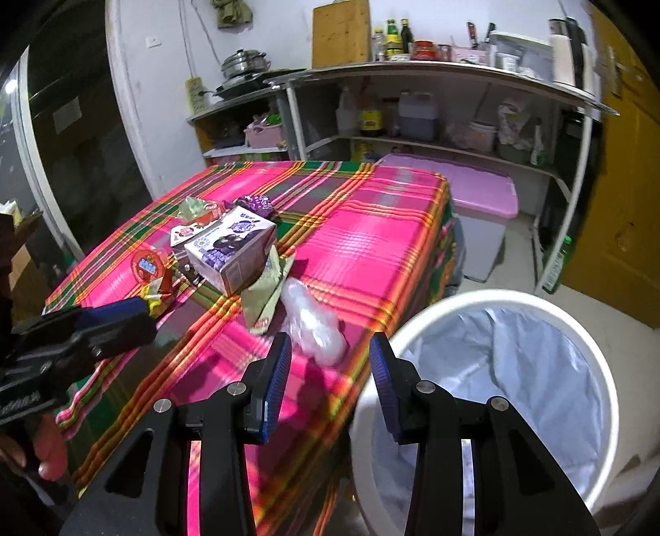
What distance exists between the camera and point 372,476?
11.8cm

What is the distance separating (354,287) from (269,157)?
1093mm

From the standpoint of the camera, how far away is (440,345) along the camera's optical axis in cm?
21.9

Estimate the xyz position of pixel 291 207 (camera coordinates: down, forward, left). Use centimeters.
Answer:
(-9.0, 31.9, 4.8)

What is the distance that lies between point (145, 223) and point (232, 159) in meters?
1.001

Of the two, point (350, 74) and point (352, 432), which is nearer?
point (352, 432)

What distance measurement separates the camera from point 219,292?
0.218 m

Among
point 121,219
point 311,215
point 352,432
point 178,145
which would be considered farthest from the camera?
point 121,219

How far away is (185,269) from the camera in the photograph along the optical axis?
0.746 feet

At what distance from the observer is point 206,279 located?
214mm

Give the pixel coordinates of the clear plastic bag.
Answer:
[314,322]

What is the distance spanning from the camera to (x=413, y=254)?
0.721ft

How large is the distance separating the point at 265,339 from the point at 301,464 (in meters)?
0.092

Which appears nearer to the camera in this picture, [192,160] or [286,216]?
[286,216]

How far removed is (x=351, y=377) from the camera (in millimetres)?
147

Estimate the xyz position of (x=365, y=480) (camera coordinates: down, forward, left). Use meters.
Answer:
(0.123, 0.116, -0.022)

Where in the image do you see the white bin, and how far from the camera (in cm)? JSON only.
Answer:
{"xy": [495, 297], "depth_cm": 19.7}

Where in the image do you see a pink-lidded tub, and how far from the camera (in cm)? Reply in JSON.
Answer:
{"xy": [474, 186], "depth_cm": 70.3}

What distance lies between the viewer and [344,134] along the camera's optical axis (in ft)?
3.472

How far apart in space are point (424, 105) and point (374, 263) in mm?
955
